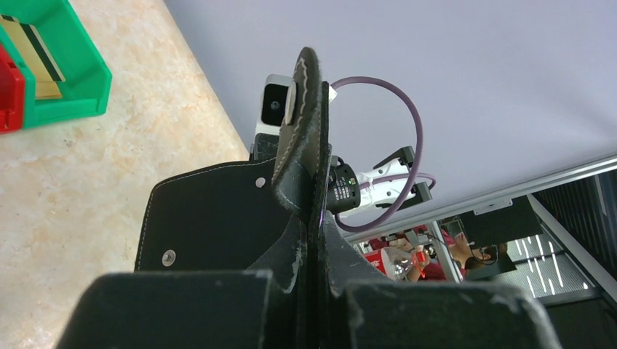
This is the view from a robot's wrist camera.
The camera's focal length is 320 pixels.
Prompt: How far away does the point at <207, 31> sit from the point where this was shot?
Response: The point at <207, 31> sits about 855mm away.

Prompt: the depth at the point at <596, 329>?
Response: I'd estimate 3530mm.

Prompt: I'd like the distance from the camera to the point at <373, 109>.
Response: It's roughly 851mm from the lens.

